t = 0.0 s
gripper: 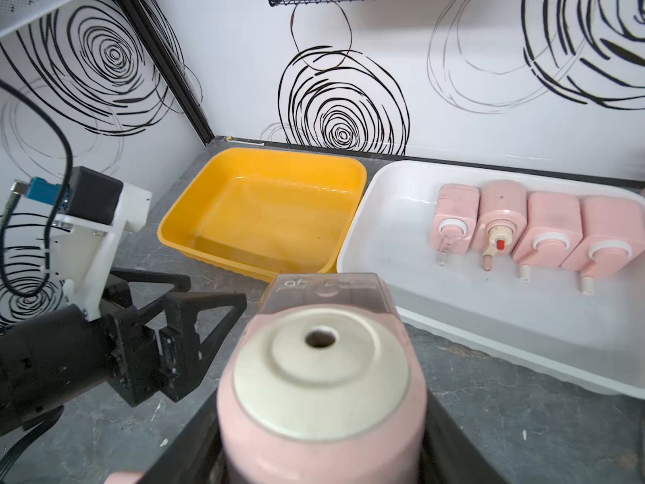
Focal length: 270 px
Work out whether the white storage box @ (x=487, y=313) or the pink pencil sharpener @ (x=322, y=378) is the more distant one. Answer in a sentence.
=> The white storage box is deeper.
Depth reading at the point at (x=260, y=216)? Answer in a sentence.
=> It's 21.7 inches away.
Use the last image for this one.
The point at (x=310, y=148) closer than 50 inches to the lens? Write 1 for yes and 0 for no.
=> 1
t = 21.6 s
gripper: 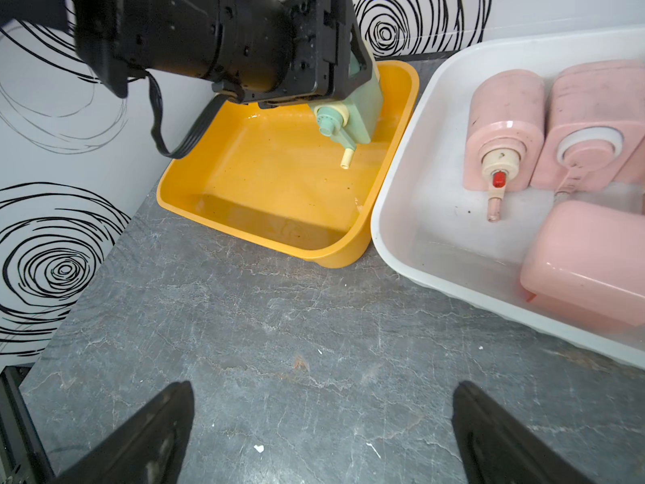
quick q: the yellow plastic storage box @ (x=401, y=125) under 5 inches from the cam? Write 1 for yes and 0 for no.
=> 0
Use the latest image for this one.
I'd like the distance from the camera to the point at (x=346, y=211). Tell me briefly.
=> Looks like 13.4 inches.
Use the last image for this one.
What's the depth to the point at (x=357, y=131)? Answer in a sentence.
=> I'd say 11.0 inches.
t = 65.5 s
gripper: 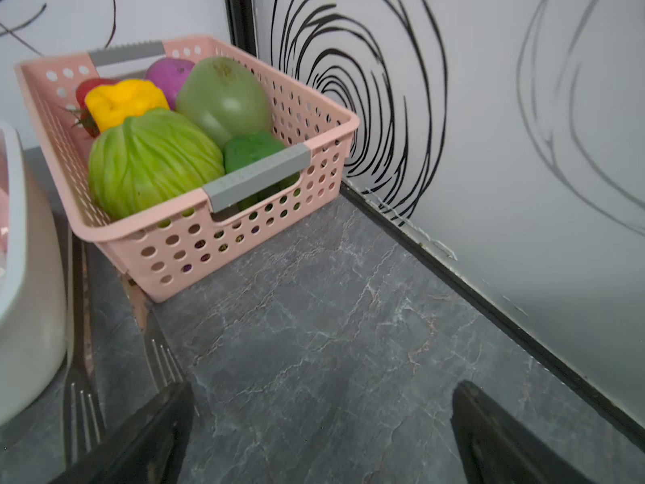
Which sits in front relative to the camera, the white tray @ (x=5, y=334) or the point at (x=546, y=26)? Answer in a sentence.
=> The white tray @ (x=5, y=334) is closer to the camera.
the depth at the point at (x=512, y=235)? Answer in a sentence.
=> It's about 9.2 inches away.
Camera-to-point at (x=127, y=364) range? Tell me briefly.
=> Looks like 7.0 inches.
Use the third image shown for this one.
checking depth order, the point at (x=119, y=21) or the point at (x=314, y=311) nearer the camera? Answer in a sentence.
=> That's the point at (x=314, y=311).
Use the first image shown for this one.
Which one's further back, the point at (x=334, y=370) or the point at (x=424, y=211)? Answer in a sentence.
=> The point at (x=424, y=211) is further.
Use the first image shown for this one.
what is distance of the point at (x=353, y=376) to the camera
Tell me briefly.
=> Around 2.6 inches.
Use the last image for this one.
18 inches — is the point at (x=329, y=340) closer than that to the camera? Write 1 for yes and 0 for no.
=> 1
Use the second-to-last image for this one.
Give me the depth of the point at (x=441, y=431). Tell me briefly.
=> Roughly 8.7 inches from the viewpoint.
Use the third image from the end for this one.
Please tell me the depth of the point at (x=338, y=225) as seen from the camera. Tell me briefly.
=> Roughly 19.5 inches.
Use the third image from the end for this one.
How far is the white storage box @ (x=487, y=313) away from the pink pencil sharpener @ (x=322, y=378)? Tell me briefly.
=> Roughly 14.8 inches in a straight line.
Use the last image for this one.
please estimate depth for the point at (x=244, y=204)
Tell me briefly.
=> Close to 7.9 inches.
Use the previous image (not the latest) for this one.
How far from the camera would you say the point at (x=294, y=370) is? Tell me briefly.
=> Maybe 11.4 inches.
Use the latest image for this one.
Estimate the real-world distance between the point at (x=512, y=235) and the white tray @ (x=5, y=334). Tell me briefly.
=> Just about 13.1 inches.
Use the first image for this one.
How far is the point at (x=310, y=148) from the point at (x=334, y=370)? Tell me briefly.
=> Around 26.5 inches, point to point.
